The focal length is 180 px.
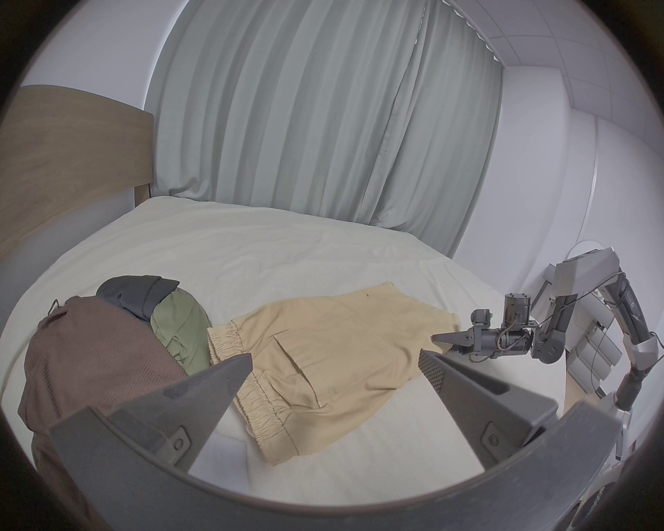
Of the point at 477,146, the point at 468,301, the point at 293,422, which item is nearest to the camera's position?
the point at 293,422

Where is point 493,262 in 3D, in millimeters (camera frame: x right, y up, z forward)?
(1724, 37, 1505)

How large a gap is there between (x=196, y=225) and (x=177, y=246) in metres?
0.184

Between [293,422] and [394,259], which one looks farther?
[394,259]

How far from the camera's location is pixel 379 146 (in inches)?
42.67

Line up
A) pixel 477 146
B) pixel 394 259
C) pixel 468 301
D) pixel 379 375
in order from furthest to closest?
pixel 477 146 > pixel 394 259 > pixel 468 301 > pixel 379 375

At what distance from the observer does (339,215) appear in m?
1.309

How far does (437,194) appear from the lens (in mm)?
1430

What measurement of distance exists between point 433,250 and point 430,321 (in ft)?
3.463

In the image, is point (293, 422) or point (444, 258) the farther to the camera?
point (444, 258)

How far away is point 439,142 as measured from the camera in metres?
1.161

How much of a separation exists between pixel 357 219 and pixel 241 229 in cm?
92.3

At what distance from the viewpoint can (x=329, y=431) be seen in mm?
143

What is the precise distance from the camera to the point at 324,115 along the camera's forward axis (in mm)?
878

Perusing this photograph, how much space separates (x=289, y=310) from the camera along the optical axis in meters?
0.269

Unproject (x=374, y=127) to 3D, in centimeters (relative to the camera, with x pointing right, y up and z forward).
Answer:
(29.2, 95.3, 101.7)

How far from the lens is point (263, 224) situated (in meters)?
0.734

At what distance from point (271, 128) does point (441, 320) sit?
1176mm

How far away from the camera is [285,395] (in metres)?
0.162

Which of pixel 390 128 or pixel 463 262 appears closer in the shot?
pixel 390 128

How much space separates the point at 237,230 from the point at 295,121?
0.772 m

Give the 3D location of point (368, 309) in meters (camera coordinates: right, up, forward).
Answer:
(0.078, -0.092, 0.373)

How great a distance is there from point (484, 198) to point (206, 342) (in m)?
2.396
